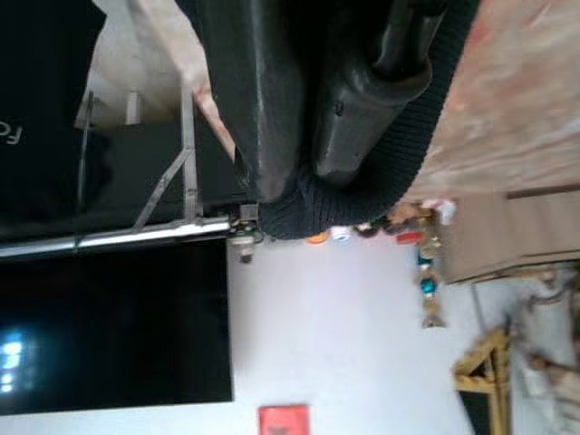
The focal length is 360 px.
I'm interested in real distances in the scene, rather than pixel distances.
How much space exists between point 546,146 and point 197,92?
491 millimetres

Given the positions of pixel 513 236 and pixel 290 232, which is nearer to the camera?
pixel 290 232

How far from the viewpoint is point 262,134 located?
6.7cm

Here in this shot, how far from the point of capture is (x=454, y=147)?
1.632ft

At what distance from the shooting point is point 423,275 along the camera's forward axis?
4.734 ft

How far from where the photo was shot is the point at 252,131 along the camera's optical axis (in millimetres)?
67

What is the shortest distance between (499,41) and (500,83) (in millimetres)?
74

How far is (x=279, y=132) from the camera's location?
0.066m

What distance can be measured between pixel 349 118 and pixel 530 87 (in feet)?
1.310

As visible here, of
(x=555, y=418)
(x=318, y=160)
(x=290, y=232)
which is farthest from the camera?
(x=555, y=418)

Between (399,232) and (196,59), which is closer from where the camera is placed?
(196,59)

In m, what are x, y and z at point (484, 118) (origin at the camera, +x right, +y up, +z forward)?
(0.228, 0.125, 0.421)

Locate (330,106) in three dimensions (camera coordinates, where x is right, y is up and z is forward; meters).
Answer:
(0.007, 0.020, 0.061)

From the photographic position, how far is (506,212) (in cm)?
94.6

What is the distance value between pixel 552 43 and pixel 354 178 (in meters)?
0.326

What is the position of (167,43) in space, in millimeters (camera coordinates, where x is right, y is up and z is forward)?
(-91, 135, 268)

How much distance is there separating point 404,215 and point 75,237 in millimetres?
1066

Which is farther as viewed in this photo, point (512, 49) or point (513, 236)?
point (513, 236)

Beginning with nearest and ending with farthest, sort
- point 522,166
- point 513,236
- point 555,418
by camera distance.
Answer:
point 522,166 → point 513,236 → point 555,418

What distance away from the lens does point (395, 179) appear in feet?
0.285

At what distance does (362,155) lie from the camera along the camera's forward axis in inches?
2.87

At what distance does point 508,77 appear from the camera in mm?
340

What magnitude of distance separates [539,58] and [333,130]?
352 millimetres
